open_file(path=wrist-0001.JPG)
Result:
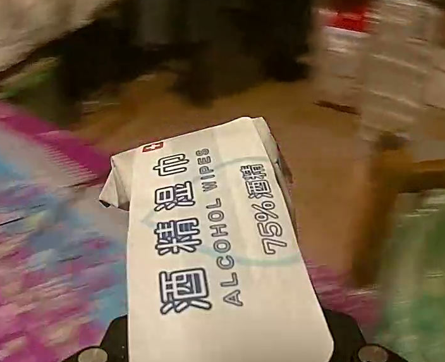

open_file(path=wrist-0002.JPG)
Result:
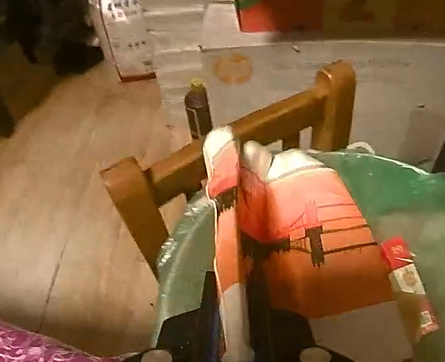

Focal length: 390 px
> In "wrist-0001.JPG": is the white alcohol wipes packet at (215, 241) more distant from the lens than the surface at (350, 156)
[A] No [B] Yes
A
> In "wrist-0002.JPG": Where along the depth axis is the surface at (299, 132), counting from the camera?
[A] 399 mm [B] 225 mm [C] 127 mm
A
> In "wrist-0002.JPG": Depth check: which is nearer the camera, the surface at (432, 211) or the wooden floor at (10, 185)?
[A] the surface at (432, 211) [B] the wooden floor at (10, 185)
A
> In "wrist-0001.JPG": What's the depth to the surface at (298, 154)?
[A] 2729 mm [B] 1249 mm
B
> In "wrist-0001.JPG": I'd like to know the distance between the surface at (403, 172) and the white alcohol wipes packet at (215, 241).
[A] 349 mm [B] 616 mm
A
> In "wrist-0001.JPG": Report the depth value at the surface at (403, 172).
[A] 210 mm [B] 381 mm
B
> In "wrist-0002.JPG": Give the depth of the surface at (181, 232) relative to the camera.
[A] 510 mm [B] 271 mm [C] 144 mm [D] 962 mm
B
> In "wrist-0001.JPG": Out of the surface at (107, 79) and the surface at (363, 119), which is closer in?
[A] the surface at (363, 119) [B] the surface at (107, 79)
A
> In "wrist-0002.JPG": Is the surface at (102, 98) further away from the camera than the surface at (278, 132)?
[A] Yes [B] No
A
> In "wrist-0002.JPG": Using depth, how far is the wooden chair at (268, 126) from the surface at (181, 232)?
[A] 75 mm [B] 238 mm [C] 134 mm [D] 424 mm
C
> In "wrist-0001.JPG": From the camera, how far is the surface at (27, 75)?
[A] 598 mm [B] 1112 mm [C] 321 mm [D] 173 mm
B
